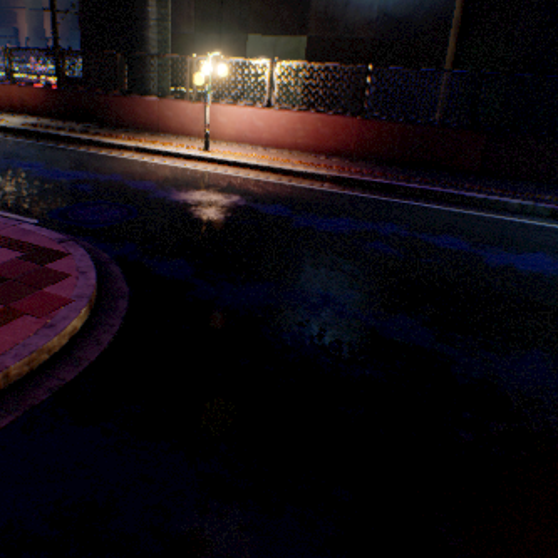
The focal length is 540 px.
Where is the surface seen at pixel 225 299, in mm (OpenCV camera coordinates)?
(-689, 235, 6556)

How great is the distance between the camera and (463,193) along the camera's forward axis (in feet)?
37.4

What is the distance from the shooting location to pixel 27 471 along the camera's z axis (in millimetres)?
3731

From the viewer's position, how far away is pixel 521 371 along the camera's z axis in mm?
5660

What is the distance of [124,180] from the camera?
1151cm

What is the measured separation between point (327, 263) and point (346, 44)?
744 inches

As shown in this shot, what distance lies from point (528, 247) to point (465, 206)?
7.28 ft

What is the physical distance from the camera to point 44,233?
297 inches

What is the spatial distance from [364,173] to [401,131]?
1.64 metres

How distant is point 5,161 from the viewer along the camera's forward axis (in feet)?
40.8

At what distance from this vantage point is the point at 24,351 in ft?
15.5

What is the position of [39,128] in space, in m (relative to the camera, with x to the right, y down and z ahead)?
(-7.53, -4.74, 15.89)

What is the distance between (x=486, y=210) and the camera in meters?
11.1

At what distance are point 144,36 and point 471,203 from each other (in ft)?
38.8

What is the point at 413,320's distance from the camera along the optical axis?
646 cm

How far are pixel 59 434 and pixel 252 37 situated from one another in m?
24.6

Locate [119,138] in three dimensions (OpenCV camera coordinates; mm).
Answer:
(-4659, -4102, 14990)

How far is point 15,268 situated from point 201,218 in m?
3.72
